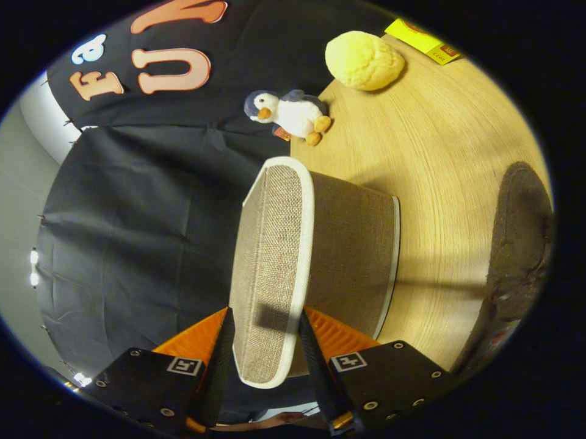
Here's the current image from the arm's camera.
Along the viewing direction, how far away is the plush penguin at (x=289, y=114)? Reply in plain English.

I'd say 42.7cm.

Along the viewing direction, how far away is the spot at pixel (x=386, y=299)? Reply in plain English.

I'd say 22.6cm.

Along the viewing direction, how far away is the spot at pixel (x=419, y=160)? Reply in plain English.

I'd say 22.4cm.

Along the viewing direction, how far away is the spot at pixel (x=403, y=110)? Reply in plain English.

I'd say 23.4cm.

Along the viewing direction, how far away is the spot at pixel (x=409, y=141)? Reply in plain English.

I'd say 23.7cm.

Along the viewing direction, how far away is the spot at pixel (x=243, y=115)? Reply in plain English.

I'd say 83.3cm.

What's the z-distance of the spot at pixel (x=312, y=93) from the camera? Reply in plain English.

Approximately 61.6cm.

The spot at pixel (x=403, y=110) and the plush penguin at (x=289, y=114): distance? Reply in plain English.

Around 28.3cm, point to point.

